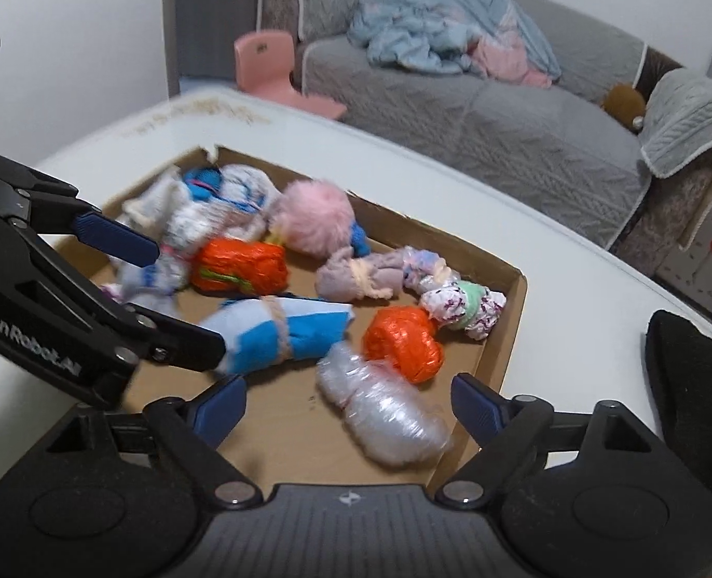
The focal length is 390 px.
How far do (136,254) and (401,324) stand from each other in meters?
0.164

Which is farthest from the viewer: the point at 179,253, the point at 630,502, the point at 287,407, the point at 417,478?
the point at 179,253

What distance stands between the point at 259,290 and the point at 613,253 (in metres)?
1.149

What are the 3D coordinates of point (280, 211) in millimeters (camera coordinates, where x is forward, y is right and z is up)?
(283, -57, 58)

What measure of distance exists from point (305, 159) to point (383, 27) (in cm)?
99.2

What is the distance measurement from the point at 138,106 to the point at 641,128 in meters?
1.879

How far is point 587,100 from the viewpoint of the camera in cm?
117.1

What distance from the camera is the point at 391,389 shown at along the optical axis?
0.204 meters

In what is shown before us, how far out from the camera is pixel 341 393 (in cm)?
21.2

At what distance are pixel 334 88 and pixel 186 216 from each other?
3.561 feet

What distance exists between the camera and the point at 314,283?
0.957ft

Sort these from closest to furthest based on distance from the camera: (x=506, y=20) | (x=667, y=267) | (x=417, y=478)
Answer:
1. (x=417, y=478)
2. (x=667, y=267)
3. (x=506, y=20)

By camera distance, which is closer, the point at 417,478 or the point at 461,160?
the point at 417,478

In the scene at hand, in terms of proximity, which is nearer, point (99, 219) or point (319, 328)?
point (99, 219)

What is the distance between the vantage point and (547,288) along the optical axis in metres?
0.331

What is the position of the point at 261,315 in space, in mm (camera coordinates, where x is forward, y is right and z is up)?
(216, -54, -15)

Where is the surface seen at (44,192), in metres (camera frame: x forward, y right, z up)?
(0.144, -0.157, 0.050)

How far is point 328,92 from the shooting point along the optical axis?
3.829 feet

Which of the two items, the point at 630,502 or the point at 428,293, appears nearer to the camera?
the point at 630,502

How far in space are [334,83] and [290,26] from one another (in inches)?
11.36

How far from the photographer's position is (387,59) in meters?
1.028

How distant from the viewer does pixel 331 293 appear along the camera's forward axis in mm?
266

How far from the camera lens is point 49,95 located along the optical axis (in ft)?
2.801
